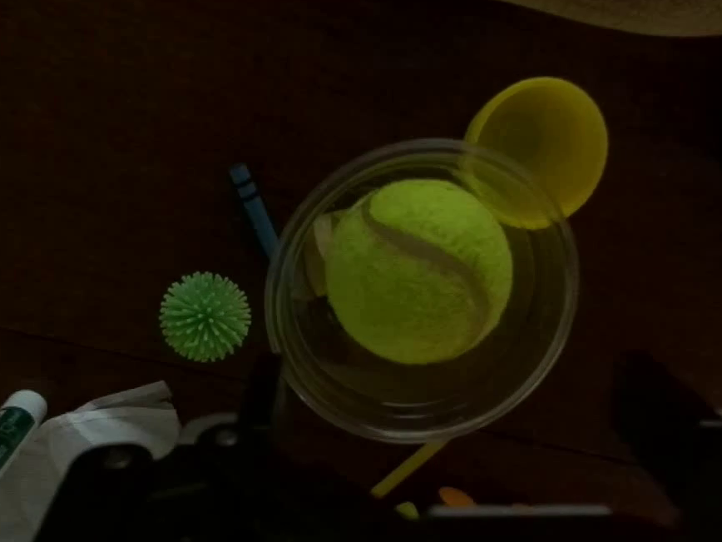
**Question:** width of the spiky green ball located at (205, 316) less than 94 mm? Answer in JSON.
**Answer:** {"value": true}

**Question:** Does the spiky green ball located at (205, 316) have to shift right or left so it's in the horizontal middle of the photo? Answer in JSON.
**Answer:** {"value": "right"}

